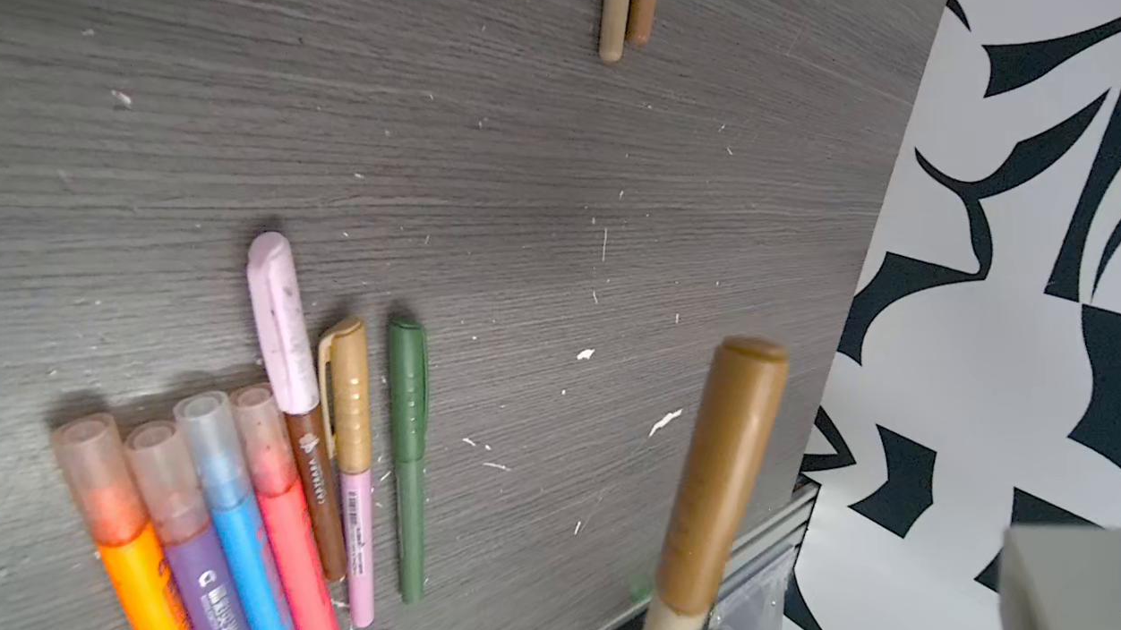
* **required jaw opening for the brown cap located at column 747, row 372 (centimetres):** 1.2
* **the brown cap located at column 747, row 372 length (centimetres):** 5.7
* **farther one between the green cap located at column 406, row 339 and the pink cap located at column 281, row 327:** green cap
